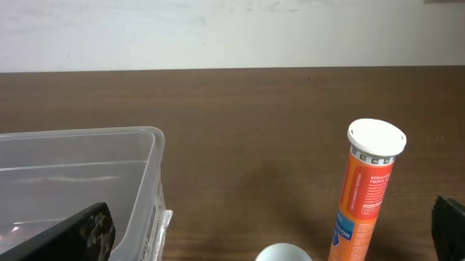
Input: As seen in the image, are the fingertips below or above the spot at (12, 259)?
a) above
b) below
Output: a) above
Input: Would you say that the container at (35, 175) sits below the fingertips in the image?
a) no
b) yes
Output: a) no
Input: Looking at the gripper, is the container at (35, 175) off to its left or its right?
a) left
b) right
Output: a) left
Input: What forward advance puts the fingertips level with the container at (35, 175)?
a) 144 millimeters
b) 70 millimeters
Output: a) 144 millimeters
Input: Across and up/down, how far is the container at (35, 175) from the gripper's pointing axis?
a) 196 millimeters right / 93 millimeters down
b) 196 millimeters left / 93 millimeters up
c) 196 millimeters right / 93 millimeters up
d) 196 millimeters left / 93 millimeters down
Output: d) 196 millimeters left / 93 millimeters down
